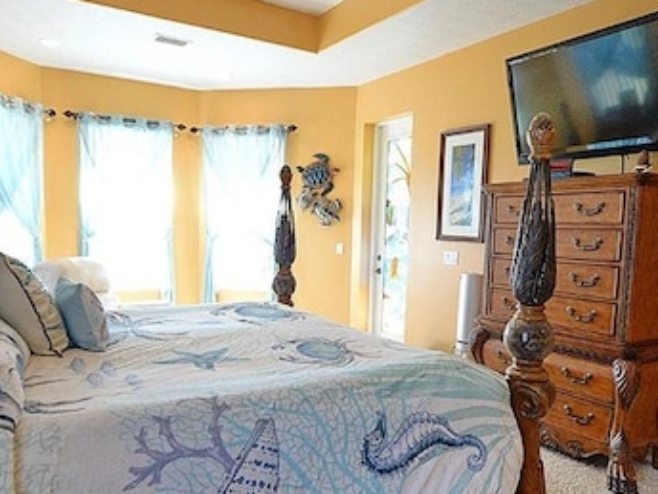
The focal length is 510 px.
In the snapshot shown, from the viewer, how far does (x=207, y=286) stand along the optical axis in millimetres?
5604

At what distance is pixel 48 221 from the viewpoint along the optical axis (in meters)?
5.05

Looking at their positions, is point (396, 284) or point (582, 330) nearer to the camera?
point (582, 330)

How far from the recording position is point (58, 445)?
115 cm

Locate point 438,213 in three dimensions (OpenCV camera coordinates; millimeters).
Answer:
(973, -280, 4543)

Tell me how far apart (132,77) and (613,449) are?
5.21m

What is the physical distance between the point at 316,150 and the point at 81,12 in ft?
8.17

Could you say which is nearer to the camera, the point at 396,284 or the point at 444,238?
the point at 444,238

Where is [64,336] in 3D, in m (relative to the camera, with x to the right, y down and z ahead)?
(-1.00, 0.34, 1.93)

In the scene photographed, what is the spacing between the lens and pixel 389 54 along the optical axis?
449 cm

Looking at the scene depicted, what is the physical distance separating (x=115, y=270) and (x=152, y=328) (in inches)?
126

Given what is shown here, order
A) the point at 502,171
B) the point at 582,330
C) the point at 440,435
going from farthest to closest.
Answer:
1. the point at 502,171
2. the point at 582,330
3. the point at 440,435

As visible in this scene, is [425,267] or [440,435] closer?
[440,435]

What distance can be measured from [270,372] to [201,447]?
460 mm

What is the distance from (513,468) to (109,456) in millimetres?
1300

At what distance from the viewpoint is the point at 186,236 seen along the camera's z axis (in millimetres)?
5684

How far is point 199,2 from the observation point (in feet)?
12.9

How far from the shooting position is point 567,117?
10.5 ft

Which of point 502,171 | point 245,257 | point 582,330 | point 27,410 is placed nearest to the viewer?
point 27,410

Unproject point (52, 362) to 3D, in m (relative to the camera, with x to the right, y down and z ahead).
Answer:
(-0.97, 0.41, 1.79)

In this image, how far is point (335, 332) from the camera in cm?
234

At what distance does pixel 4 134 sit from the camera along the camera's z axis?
4.49m

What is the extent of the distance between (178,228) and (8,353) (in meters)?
4.32
